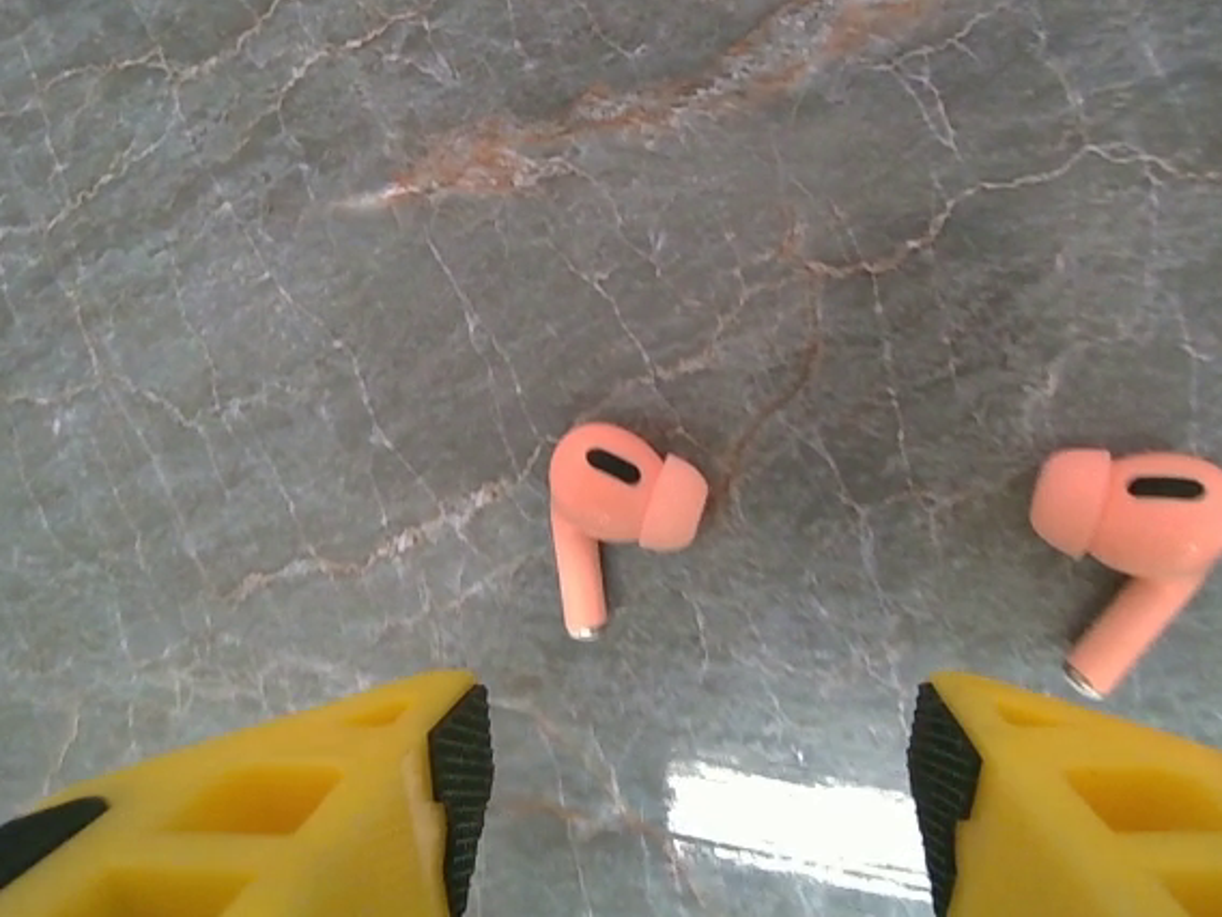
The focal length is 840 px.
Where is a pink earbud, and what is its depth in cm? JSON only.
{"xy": [1158, 517], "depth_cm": 9.5}
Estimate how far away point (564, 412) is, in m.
0.125
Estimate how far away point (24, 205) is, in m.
0.145
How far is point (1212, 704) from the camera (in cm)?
10.8
